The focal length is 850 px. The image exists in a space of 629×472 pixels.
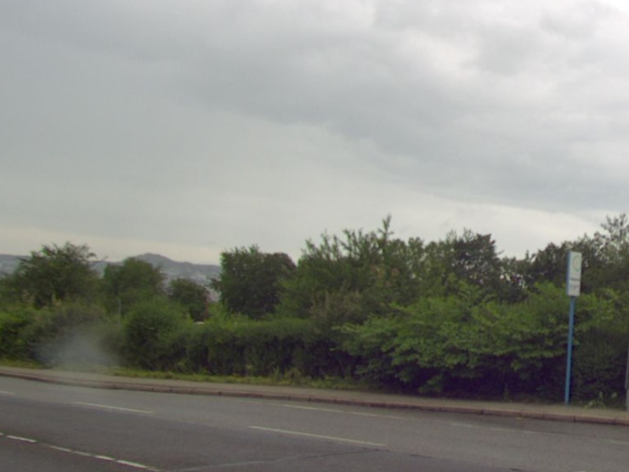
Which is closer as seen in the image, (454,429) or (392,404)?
(454,429)

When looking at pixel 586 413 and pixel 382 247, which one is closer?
pixel 586 413

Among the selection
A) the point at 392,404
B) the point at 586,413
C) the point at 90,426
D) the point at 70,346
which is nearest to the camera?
the point at 90,426

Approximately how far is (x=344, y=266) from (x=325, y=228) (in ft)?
9.25

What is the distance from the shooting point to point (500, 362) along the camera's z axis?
18.8 metres

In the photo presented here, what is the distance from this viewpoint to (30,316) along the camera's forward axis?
35.8 metres

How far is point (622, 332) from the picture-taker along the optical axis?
17.7 meters

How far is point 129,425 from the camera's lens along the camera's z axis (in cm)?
1103

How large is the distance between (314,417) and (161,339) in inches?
602

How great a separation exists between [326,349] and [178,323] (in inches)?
248

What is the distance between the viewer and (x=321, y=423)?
1192cm

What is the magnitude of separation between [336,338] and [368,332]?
226 centimetres

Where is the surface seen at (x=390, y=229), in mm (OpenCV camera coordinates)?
(2556, -239, 28195)

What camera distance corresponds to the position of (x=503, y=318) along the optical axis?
1821cm

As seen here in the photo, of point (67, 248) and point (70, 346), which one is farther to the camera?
point (67, 248)

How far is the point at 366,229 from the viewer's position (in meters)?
29.3

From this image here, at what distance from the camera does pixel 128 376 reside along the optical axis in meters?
24.4

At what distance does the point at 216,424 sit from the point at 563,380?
9215mm

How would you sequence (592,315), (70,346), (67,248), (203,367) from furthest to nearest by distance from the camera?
(67,248) → (70,346) → (203,367) → (592,315)

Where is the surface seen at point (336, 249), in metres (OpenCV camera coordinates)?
(0.82, 0.45, 29.77)

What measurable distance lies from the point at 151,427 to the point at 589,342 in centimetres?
1011

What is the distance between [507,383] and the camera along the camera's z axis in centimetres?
1918

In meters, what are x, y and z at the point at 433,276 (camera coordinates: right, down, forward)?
(4.21, 1.36, 29.61)
